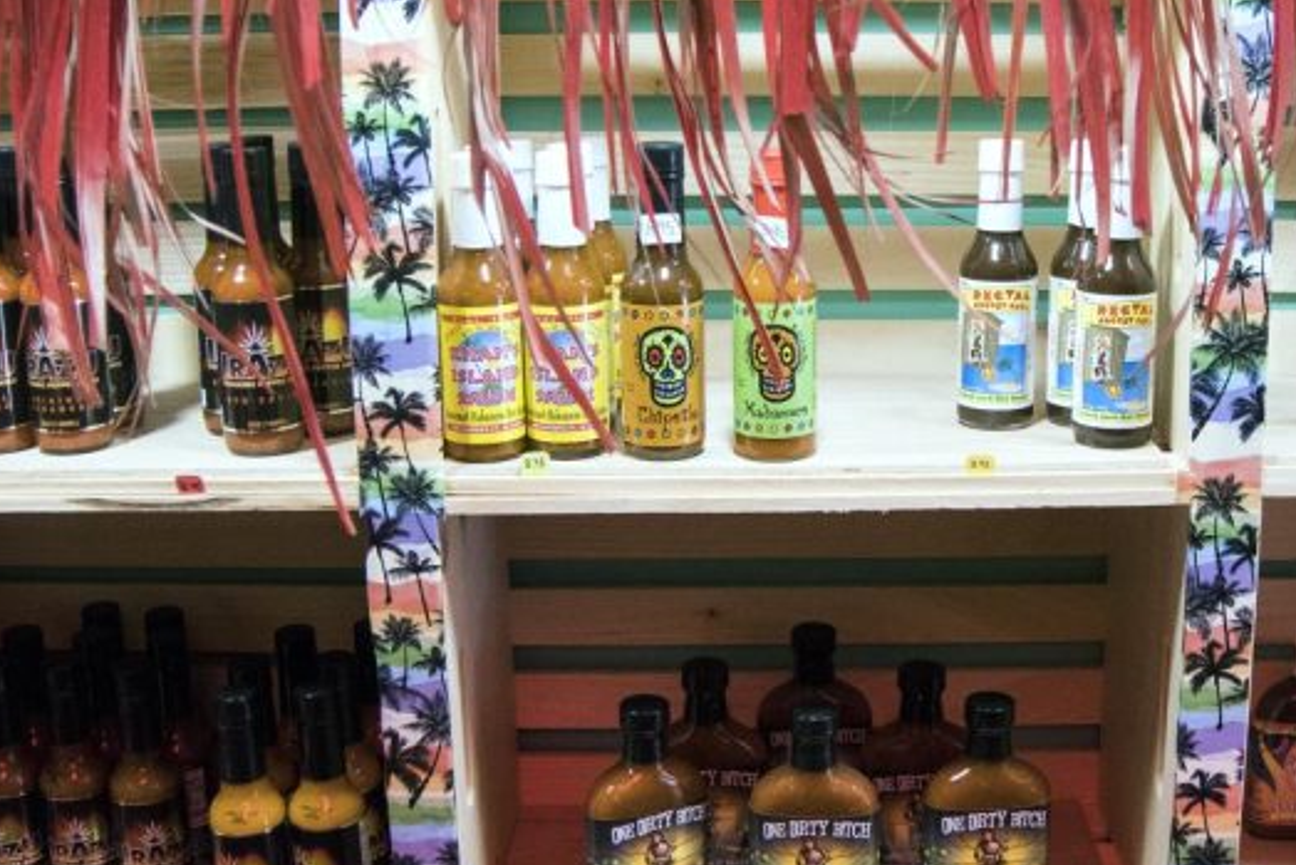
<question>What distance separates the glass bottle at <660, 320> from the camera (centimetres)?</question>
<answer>94.0 cm</answer>
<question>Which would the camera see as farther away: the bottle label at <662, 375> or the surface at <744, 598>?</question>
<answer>The surface at <744, 598></answer>
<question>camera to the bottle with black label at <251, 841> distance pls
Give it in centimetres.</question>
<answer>100.1 cm</answer>
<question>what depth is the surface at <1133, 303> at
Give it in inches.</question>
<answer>37.3 in</answer>
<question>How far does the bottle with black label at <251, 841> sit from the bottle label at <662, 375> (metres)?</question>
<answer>0.376 m</answer>
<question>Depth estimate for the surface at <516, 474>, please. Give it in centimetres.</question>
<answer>92.6 cm</answer>
